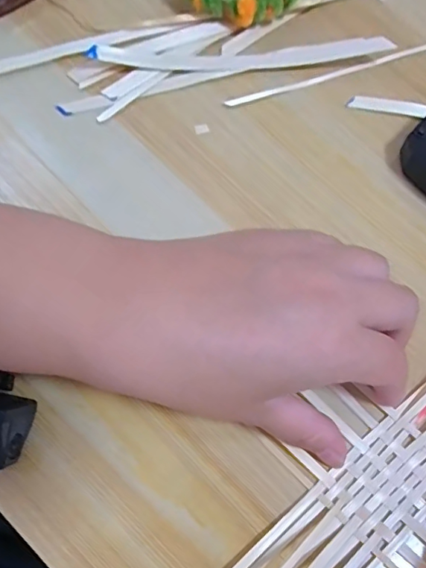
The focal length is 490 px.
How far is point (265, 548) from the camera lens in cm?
20.1

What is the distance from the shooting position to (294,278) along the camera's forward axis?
183 mm

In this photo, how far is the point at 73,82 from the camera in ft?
1.025

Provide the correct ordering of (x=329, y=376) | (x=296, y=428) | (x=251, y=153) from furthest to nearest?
(x=251, y=153) > (x=296, y=428) > (x=329, y=376)

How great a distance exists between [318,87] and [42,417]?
0.802 feet

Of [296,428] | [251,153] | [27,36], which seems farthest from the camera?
[27,36]

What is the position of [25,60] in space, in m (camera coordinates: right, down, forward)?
(-0.106, -0.121, 0.317)

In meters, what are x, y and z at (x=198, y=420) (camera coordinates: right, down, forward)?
(-0.007, 0.068, 0.230)

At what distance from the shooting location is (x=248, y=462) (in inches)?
8.77

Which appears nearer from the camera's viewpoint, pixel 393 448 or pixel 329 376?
pixel 329 376

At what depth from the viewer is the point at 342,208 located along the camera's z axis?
0.285 meters

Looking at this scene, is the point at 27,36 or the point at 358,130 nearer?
the point at 358,130

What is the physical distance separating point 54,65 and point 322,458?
0.267 metres

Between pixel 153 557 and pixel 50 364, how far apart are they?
102 millimetres

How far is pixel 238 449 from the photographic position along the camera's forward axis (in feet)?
0.740

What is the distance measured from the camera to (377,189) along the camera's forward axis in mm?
290

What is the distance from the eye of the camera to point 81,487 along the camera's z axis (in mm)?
217

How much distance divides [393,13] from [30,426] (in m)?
0.326

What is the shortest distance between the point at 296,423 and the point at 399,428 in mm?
61

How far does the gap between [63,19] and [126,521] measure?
0.296 meters

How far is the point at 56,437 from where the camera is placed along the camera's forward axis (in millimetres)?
225

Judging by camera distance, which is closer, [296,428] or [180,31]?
[296,428]

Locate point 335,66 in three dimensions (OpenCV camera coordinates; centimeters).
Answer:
(7.4, -12.4, 32.1)
